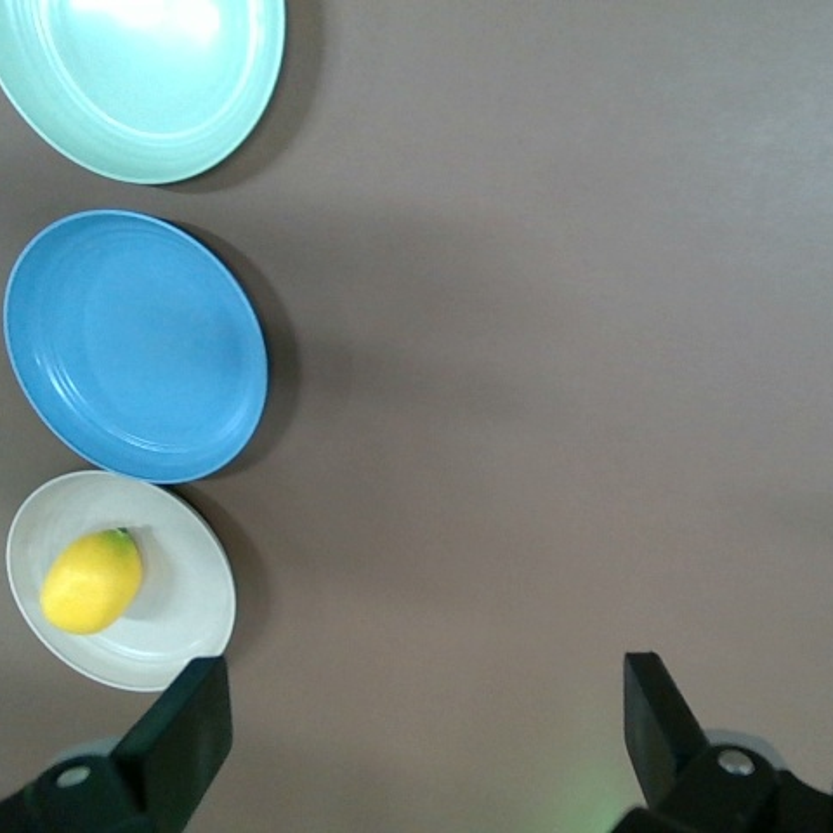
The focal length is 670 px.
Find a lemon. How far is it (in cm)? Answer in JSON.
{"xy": [92, 580], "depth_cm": 49.7}
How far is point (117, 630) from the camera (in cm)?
56.4
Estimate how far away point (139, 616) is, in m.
0.557
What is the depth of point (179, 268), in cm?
46.1
